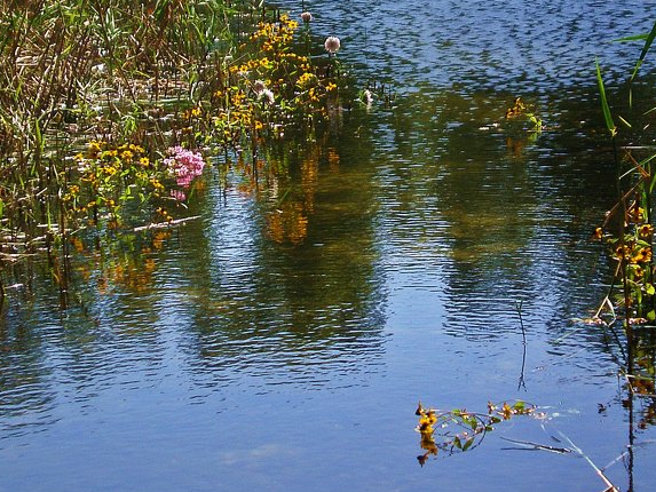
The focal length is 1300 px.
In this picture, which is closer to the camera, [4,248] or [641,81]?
[4,248]

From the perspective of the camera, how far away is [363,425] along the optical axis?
403 centimetres

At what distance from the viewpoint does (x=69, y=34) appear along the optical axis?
674 centimetres

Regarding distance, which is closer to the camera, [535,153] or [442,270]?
[442,270]

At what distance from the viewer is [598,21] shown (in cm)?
1008

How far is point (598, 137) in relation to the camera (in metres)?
7.10

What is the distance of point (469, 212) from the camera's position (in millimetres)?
5935

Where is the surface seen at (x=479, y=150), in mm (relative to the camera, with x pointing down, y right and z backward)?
(-511, 807, -6925)

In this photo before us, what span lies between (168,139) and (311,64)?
2.27m

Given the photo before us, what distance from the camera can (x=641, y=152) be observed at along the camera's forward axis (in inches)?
259

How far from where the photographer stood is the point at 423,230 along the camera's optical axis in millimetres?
5740

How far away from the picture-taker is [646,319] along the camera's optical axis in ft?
15.1

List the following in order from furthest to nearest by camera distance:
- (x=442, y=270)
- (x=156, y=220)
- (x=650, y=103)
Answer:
(x=650, y=103), (x=156, y=220), (x=442, y=270)

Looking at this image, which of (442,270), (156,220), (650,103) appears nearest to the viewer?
(442,270)

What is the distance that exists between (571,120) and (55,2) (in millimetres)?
2961

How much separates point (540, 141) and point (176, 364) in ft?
10.4

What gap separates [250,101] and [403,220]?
2501 mm

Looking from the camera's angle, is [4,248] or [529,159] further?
[529,159]

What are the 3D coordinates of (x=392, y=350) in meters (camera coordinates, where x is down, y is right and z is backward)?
(0.37, 0.23, -4.56)

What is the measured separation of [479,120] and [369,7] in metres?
4.08

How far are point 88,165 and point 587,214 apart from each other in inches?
104

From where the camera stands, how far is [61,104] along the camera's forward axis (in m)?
7.07

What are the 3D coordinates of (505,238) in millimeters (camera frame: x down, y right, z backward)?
(-32, 756, -5525)
